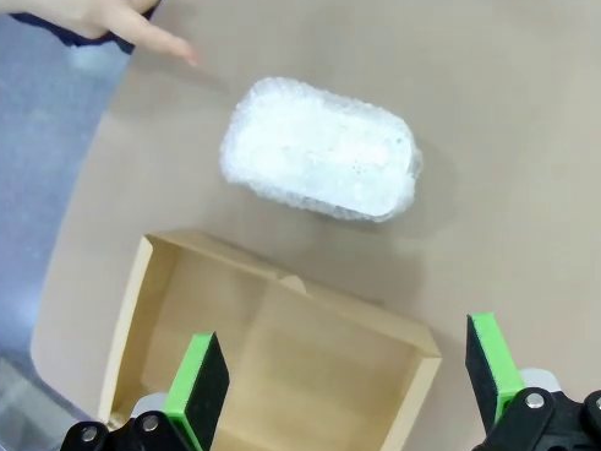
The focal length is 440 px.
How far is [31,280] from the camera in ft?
4.976

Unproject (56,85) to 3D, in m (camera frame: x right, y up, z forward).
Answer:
(-0.970, 0.536, 1.514)

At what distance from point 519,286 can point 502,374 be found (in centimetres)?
30.6

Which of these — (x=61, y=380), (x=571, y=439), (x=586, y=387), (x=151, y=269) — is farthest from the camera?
(x=61, y=380)

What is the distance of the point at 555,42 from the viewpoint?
1.158 ft

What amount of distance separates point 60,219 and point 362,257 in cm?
145.1

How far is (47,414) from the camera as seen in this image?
1.521 m

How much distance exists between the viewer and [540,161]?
36.2cm

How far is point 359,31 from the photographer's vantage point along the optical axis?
38.3 cm

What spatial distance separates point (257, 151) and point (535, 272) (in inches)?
10.61

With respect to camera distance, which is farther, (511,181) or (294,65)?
(294,65)

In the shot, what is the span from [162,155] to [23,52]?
5.518 feet

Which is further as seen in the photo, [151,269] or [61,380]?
[61,380]

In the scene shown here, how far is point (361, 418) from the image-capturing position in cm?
39.4

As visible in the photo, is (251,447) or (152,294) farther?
(251,447)

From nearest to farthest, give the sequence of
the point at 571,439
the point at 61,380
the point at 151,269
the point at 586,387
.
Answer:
the point at 571,439 < the point at 151,269 < the point at 586,387 < the point at 61,380

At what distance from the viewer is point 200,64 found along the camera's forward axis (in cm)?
40.9

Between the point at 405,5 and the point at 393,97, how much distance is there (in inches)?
3.67

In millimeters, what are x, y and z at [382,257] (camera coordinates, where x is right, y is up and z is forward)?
(72, -29, 390)

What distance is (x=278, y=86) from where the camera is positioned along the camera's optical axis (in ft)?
1.089

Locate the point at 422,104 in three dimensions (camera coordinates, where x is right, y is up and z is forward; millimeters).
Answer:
(109, 108, 378)

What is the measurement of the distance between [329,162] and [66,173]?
57.89 inches

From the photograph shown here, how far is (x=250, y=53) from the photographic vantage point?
401 millimetres
